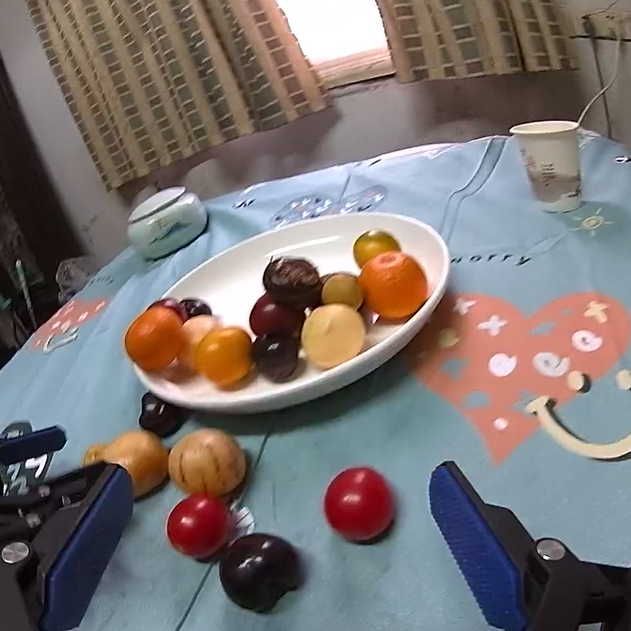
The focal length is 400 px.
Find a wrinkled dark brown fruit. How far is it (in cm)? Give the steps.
Position in the image: (290, 280)
Opposite edges: (262, 283), (321, 283)
Apparent size = 321 − 262 = 59 px
Physical size ≈ 3.7 cm
Depth = focal length × physical size / apparent size = 400 × 3.7 / 59 = 25.1 cm
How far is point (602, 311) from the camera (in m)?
0.196
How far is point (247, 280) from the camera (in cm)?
39.8
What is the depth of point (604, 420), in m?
0.149
